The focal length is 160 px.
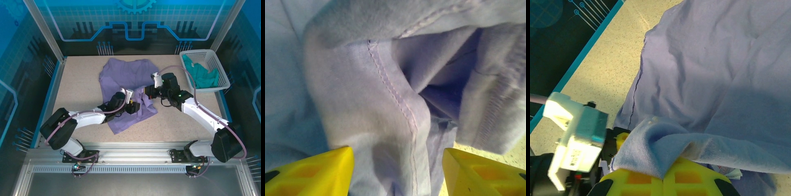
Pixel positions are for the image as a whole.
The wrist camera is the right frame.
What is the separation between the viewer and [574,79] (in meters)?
0.58

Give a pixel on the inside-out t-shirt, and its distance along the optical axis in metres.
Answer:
(714, 61), 0.347 metres

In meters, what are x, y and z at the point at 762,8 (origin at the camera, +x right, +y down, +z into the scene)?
(0.219, -0.190, 0.348)

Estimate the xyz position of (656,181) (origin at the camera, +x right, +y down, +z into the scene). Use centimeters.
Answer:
(-0.2, 3.2, 6.2)

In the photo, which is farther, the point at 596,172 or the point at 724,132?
the point at 724,132

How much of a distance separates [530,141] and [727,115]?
0.62 metres

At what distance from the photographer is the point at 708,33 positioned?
38.9 centimetres

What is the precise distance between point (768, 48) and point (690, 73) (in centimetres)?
15.4

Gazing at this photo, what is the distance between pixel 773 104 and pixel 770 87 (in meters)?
0.03

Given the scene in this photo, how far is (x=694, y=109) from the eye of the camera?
31.8cm

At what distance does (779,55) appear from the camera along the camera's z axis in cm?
29.0

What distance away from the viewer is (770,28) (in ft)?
1.05

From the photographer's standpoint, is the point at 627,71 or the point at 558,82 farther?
the point at 558,82

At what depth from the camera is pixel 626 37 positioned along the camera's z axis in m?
0.55

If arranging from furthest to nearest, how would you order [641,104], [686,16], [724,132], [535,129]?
[535,129]
[686,16]
[641,104]
[724,132]

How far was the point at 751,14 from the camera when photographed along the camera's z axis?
357 mm

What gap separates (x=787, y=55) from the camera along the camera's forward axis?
28.3 centimetres

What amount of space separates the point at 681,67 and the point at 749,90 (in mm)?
155
